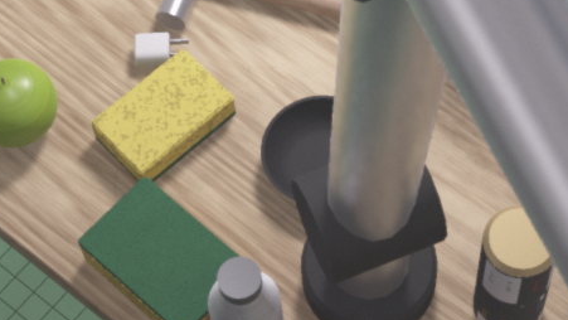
Q: Give me the direct distance from the surface at 105,233 to the sponge seen at 159,260.
A: Roughly 0.05 metres.
Q: From the camera, how far is the can seen at 511,275?
A: The can seen at 511,275 sits about 1.10 metres away.
Q: Work out how far the sponge seen at 159,260 is from the camera's viewpoint.
A: Roughly 1.22 metres.
Q: The surface at 27,150 is how far from the camera?
A: Depth: 1.30 metres.
Q: What distance is there between the can seen at 511,275 and the surface at 472,262?
A: Roughly 0.14 metres in a straight line.
Q: quick check: the surface at 255,316 or the surface at 51,291 closer to cam?
A: That would be the surface at 255,316.
